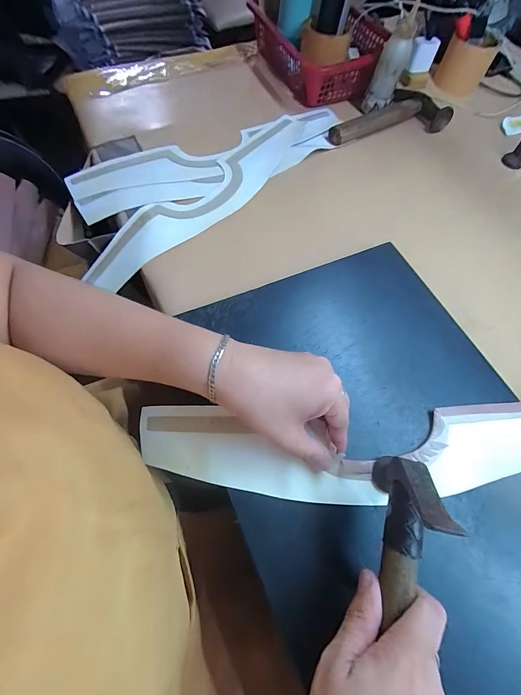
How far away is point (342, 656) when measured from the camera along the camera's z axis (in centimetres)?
19.1

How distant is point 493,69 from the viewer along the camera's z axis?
595 millimetres

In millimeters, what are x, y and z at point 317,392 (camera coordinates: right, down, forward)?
(42, 33, 236)

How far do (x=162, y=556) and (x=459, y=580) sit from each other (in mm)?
236

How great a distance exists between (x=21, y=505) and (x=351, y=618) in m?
0.203

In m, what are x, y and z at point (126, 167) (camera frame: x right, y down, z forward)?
(-0.192, -0.257, 0.449)

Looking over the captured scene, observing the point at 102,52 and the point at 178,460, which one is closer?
the point at 178,460

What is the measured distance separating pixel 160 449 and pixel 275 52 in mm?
668

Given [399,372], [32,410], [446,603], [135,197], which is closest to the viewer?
[32,410]

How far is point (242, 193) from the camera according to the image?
450 mm

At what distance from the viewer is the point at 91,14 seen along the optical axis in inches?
32.49

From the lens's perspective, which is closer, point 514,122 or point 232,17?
point 514,122

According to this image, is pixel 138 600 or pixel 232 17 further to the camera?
pixel 232 17

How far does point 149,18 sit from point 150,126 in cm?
64.5

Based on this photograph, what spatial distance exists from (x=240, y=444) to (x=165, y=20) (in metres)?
1.174

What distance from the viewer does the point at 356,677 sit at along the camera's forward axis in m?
0.180

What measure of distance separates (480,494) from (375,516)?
3.90 inches

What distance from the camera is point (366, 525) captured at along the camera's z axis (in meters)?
0.273

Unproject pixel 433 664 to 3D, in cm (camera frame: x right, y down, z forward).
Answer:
(9.7, 17.8, 18.5)

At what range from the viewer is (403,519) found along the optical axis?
22.3 centimetres

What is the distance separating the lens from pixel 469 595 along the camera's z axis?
0.258 metres

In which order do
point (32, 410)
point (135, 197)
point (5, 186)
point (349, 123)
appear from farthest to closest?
point (5, 186) > point (349, 123) > point (135, 197) > point (32, 410)

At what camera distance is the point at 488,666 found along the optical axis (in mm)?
238
